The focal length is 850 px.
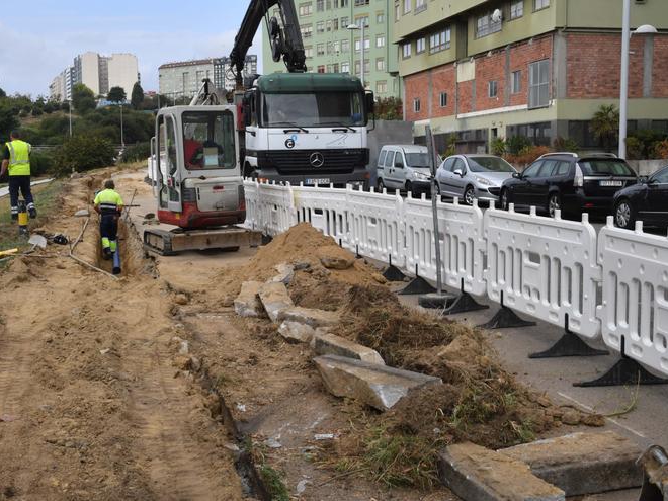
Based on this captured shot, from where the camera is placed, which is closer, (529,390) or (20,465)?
(20,465)

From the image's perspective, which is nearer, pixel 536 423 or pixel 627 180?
pixel 536 423

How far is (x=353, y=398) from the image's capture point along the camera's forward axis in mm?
6455

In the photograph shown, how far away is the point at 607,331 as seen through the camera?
719 cm

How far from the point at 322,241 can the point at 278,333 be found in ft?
14.7

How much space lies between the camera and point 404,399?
585cm

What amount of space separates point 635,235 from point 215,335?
4.70m

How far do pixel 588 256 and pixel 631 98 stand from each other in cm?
3169

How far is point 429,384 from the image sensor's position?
6.01 metres

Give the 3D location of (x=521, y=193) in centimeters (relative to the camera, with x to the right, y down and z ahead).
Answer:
(488, -147, 2231)

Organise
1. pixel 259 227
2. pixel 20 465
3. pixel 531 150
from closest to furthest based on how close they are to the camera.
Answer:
pixel 20 465, pixel 259 227, pixel 531 150

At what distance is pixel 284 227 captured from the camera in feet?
59.5

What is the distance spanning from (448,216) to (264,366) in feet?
11.5

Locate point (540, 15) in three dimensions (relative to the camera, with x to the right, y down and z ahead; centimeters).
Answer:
(890, -1011, 3697)

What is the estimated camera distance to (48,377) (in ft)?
24.3

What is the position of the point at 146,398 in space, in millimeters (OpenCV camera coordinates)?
(-1535, 1208, 6946)

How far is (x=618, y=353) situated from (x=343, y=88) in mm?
14287

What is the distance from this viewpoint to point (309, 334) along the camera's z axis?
8.58 metres

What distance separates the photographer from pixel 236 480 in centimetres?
533

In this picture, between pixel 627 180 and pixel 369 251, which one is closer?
pixel 369 251

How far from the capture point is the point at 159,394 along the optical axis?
708 cm

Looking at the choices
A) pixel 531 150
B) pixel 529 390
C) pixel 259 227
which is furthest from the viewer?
pixel 531 150

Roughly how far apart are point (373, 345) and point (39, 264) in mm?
8691
